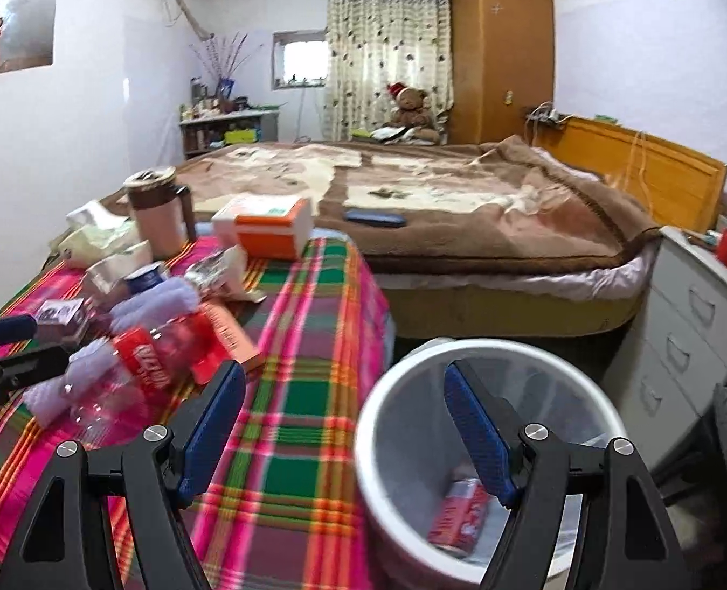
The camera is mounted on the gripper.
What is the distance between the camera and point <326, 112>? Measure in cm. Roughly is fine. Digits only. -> 240
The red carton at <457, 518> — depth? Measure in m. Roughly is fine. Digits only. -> 0.27
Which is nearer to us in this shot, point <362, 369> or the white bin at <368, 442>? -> white bin at <368, 442>
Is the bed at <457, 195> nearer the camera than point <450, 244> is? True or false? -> False
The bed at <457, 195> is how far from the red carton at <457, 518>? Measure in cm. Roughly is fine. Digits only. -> 97
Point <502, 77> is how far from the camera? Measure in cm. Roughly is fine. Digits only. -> 160
